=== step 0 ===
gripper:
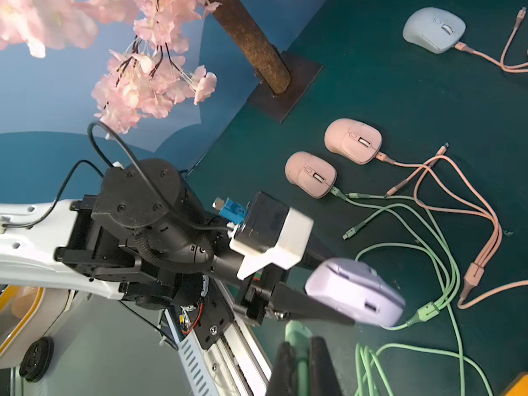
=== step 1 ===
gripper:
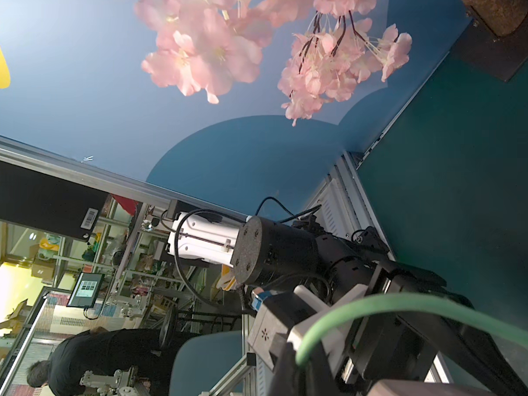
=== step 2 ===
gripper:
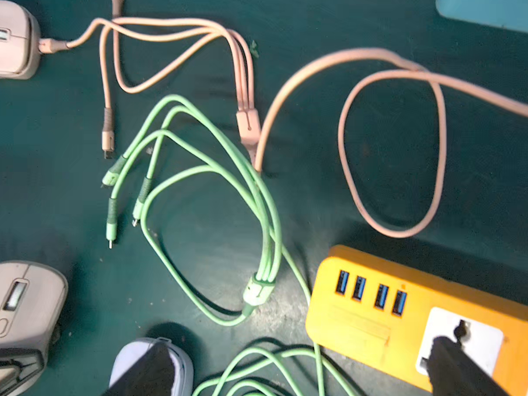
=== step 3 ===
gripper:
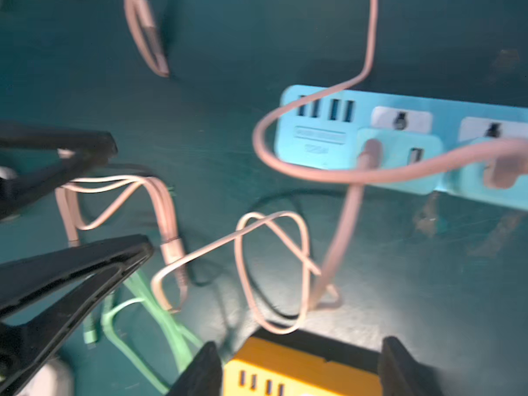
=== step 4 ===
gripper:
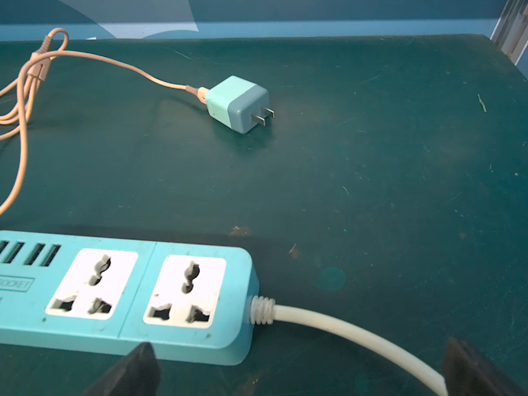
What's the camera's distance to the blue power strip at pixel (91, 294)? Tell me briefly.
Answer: About 0.163 m from the camera.
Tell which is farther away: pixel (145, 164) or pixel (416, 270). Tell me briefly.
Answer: Pixel (145, 164) is farther.
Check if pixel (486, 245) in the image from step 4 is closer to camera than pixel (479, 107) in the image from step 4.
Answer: yes
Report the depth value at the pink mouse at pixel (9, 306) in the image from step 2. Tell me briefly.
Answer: Roughly 0.237 m.
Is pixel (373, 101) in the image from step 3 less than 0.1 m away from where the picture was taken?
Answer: no
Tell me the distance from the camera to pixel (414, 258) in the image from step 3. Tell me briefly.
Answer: 0.200 m from the camera.
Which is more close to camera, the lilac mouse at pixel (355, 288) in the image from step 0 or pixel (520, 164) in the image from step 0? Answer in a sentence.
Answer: The lilac mouse at pixel (355, 288) in the image from step 0 is closer to the camera.
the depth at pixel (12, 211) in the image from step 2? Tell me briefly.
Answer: Depth: 0.308 m.
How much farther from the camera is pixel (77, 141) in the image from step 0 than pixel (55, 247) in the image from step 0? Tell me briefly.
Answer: Close to 0.353 m.
